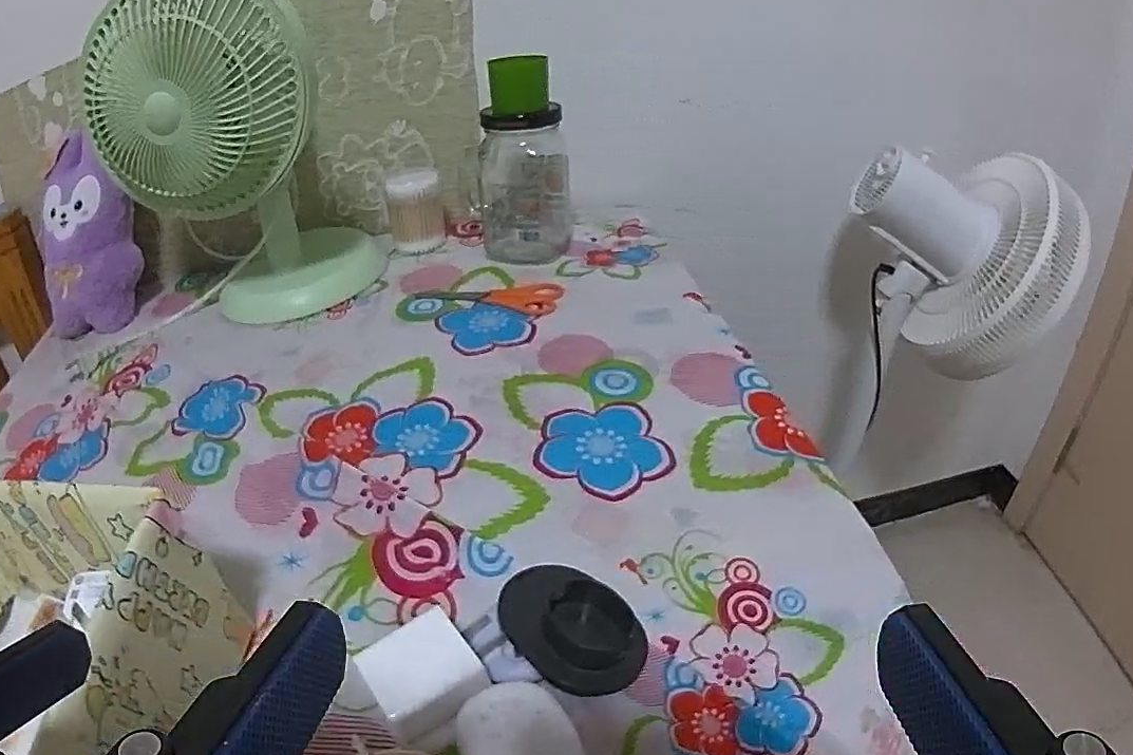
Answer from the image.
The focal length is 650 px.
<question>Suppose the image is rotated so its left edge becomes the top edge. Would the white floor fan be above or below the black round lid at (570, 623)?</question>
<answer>Below</answer>
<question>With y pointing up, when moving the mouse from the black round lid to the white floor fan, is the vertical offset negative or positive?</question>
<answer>Positive</answer>
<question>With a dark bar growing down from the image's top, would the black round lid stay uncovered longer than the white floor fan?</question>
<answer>Yes</answer>
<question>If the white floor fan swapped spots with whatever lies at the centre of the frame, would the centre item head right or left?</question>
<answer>Right</answer>
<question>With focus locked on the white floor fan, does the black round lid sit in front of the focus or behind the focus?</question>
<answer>In front of the focus</answer>
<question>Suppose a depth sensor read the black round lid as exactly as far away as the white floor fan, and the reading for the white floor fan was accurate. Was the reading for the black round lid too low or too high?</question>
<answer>Too high</answer>
